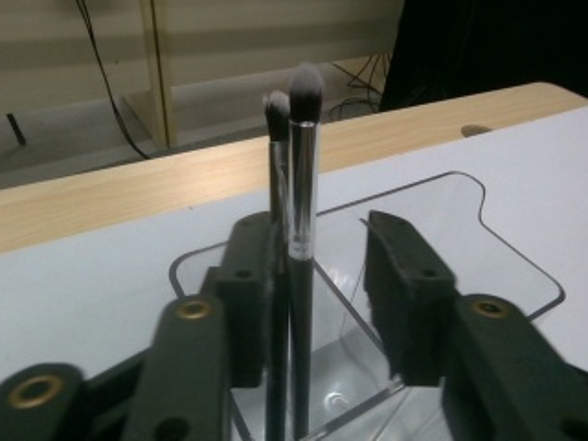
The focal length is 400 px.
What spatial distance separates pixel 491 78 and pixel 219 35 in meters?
0.896

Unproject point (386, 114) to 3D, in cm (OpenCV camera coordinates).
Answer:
(10.8, -12.4, 47.1)

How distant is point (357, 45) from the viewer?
1.671m

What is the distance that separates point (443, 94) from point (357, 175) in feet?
4.305

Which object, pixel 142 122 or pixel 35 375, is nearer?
pixel 35 375

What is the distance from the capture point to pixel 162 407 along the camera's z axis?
5.2 centimetres

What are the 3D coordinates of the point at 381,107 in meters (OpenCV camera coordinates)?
(0.310, -0.404, 1.434)

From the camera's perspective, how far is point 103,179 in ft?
1.086

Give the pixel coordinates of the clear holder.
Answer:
[478, 215]

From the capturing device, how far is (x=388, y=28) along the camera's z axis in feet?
5.592

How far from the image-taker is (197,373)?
58mm

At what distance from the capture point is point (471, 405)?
2.54 inches

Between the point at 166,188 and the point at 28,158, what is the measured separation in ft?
4.405

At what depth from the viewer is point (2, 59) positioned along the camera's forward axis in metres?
1.019

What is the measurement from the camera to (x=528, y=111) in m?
0.523

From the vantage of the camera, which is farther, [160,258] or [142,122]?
[142,122]

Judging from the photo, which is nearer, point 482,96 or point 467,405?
point 467,405

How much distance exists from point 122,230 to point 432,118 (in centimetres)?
37.7
